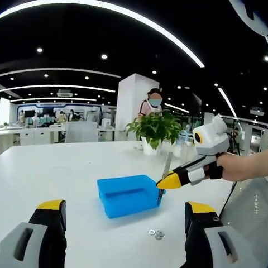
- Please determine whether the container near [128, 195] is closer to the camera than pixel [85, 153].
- Yes.
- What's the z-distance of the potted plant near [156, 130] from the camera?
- 72.1 cm or so.
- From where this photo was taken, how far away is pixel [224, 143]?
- The camera is 19.5 cm from pixel [224, 143].
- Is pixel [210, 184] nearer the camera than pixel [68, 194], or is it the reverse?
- Looks like pixel [68, 194].
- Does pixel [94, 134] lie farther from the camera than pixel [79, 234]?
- Yes.
